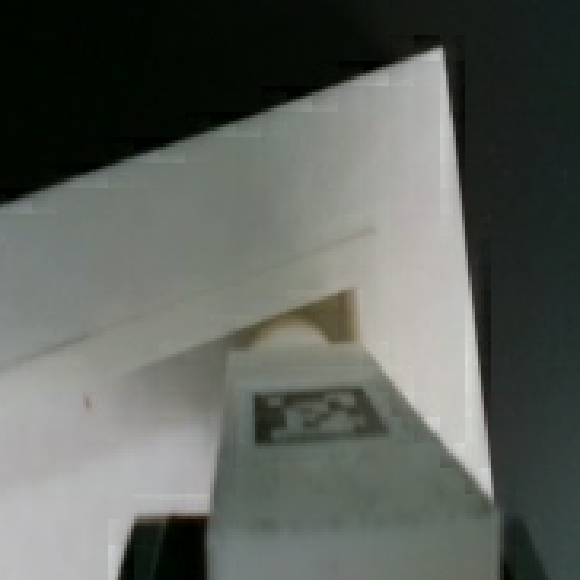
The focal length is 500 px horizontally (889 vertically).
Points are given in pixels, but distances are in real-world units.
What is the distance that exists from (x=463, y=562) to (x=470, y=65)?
0.349 feet

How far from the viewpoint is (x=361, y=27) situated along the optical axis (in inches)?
5.62

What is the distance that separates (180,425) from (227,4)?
0.224 feet

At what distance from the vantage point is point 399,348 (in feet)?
0.390

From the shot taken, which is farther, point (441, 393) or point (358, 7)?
point (358, 7)

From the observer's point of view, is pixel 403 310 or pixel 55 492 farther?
pixel 55 492

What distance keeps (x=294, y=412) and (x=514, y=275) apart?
0.301ft

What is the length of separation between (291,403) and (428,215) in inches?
1.92

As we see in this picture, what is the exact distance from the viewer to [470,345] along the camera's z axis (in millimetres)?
119

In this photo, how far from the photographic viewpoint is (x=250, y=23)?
14.1 cm

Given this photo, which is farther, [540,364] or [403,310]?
[540,364]

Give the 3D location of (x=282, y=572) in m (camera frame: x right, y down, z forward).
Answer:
(-0.001, 0.018, 0.057)

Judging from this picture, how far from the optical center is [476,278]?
14.7 centimetres

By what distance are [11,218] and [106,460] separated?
0.160ft

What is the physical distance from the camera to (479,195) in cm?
14.6

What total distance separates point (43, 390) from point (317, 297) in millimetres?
64

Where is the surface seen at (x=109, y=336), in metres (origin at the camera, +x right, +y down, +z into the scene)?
(-0.041, 0.006, 0.116)

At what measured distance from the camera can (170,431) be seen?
0.145 m

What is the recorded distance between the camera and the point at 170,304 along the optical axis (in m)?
0.116

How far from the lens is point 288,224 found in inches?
4.59

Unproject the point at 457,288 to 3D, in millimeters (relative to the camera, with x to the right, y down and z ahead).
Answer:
(39, 0, 118)
